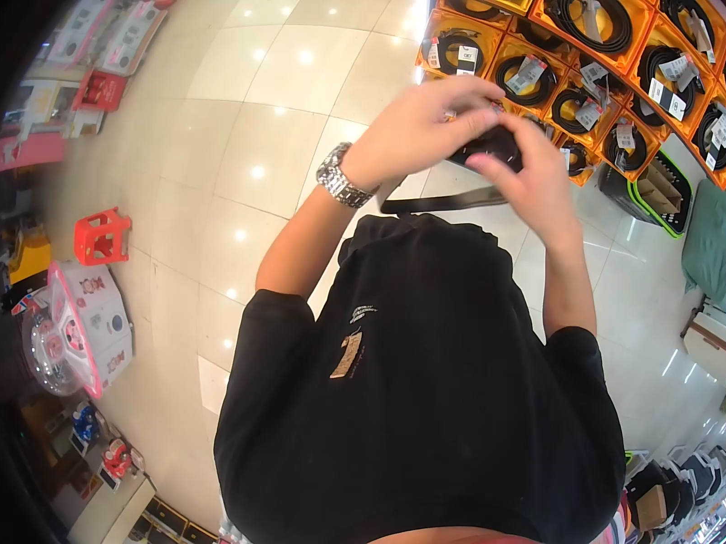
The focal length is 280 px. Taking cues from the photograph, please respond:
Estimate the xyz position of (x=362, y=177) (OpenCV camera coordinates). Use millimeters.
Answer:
(-1, -75, 214)

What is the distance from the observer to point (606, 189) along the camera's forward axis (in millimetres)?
1075

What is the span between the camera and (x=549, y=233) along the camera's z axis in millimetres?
224

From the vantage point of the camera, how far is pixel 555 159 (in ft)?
0.592

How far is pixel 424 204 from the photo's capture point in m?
0.604

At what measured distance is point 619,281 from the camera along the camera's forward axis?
50.46 inches

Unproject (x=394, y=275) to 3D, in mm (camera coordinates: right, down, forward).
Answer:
(37, 5, 331)

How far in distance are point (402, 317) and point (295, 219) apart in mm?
144

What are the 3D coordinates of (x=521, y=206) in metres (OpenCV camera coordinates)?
(0.138, -0.060, 0.214)

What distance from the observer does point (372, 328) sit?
26.1cm

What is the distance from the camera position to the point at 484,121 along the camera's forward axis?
0.186 m

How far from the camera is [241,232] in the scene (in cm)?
167.2

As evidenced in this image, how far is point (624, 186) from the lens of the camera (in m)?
0.934
